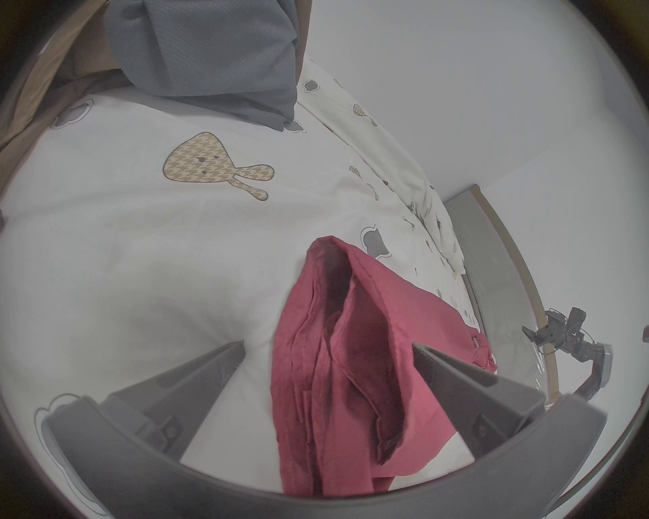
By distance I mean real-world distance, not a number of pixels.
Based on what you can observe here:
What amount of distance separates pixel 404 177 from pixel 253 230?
0.512 meters

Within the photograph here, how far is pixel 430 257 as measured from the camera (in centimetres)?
43.1

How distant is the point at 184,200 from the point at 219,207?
0.87 inches

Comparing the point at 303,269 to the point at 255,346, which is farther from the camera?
the point at 303,269

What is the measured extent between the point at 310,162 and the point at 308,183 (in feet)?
0.162

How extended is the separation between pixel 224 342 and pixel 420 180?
60.5cm

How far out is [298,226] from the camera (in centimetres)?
13.6

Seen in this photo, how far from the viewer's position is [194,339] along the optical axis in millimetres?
62

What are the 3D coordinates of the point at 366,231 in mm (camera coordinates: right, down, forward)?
(50, -34, 201)

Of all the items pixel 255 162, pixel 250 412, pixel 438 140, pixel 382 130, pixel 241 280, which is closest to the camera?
pixel 250 412

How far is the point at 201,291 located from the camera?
0.073 meters

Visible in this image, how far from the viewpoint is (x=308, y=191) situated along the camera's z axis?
168 millimetres

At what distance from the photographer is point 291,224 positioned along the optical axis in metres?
0.131

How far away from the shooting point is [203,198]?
9.1 cm

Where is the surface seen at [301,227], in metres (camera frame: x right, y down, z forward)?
(-0.018, -0.027, 0.137)

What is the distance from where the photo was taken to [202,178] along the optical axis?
0.316 feet

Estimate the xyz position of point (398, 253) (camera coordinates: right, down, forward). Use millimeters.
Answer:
(106, -11, 240)

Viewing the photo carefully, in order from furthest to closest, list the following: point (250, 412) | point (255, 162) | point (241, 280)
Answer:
point (255, 162)
point (241, 280)
point (250, 412)

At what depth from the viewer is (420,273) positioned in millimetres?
307

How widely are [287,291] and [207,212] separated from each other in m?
0.067

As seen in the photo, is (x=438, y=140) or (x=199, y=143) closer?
(x=199, y=143)

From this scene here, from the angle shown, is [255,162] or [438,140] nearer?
[255,162]

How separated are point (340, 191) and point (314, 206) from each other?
0.232 ft
